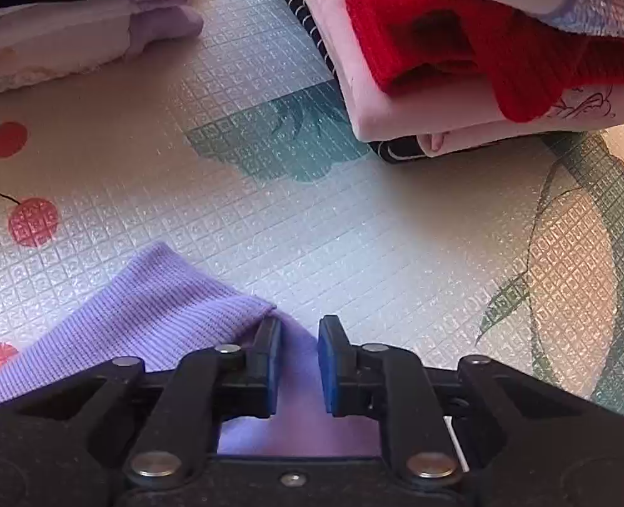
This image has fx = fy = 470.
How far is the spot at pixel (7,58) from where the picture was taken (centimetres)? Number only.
17.4

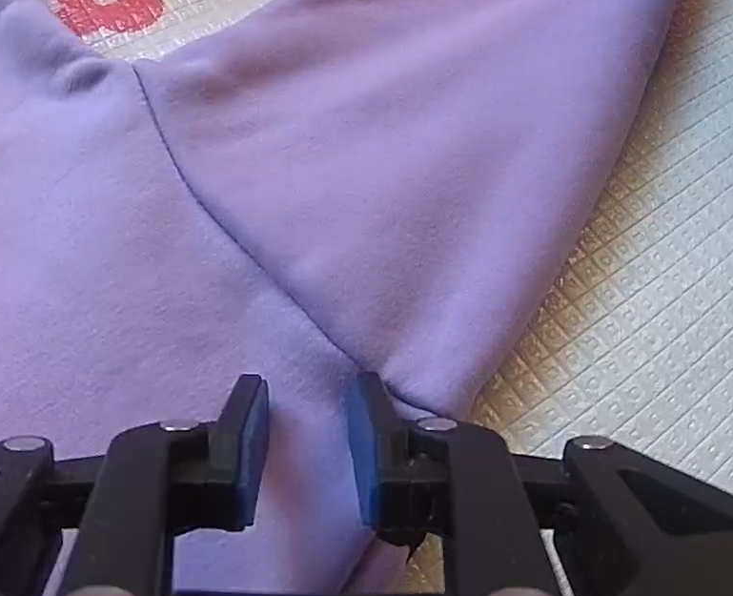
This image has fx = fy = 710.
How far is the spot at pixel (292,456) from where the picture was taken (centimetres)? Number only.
15.6

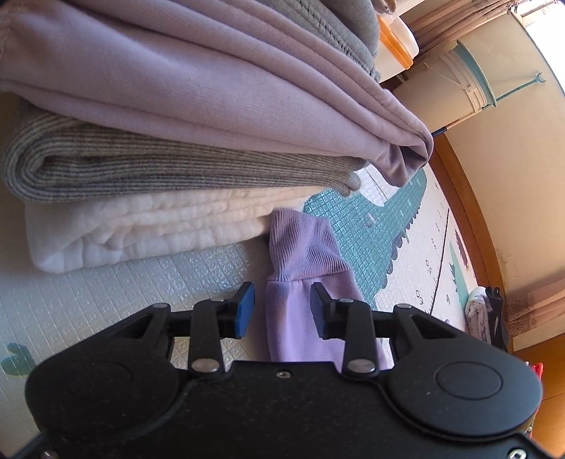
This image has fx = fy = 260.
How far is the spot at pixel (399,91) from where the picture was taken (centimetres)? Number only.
105.2

